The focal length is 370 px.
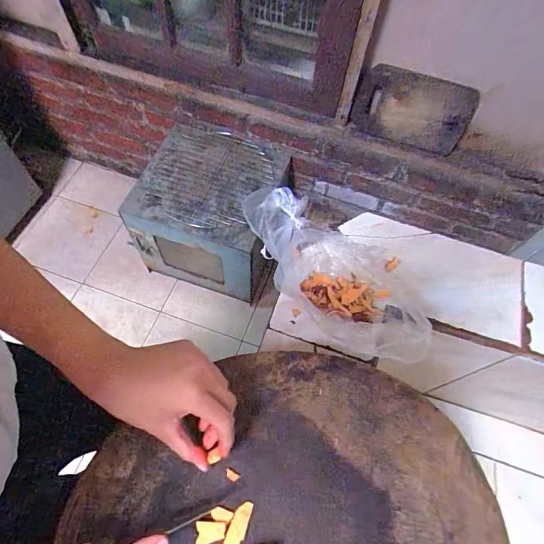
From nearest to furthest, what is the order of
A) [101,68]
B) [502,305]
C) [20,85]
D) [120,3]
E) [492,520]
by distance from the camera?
[492,520], [502,305], [120,3], [101,68], [20,85]

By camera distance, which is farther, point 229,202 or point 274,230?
point 229,202

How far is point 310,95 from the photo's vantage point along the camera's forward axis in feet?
3.420

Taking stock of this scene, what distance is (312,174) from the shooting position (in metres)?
1.242

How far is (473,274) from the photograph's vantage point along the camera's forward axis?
505 millimetres

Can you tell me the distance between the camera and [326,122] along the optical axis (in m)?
1.089

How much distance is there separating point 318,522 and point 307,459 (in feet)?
0.157

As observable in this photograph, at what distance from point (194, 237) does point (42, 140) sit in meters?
0.838

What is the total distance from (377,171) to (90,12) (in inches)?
36.52

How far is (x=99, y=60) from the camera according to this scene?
3.593ft

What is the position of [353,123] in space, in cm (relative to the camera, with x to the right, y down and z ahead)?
(23.4, -42.6, 107.1)

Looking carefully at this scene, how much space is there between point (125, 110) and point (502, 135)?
113.6cm

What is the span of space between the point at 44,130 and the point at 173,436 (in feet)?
4.874

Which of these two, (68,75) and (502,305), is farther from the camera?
(68,75)

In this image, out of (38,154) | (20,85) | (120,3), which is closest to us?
(120,3)

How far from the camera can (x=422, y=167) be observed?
111.3 cm

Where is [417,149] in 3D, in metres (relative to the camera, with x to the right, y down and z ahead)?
(0.419, -0.355, 1.075)

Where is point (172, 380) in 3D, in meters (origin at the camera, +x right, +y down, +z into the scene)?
(-0.075, 0.081, 0.278)

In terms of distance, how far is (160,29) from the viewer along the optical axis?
102.1cm

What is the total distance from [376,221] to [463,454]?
307 millimetres

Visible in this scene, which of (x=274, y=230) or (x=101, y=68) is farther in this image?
(x=101, y=68)

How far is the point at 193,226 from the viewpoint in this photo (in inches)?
39.83

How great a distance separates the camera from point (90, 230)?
1.502m
